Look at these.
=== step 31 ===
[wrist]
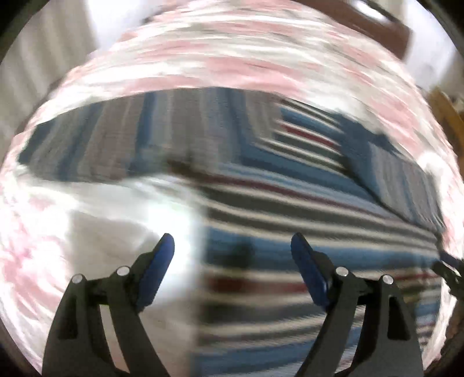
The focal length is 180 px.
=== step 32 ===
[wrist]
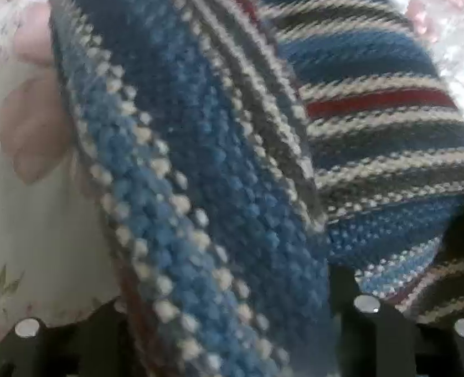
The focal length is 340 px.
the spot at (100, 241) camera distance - 14.0 cm
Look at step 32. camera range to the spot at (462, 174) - 15.7 cm
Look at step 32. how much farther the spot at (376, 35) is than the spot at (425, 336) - 10.2 cm
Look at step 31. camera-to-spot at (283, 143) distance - 21.7 cm
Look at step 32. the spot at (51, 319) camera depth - 12.3 cm
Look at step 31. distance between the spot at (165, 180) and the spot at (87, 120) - 19.0 cm
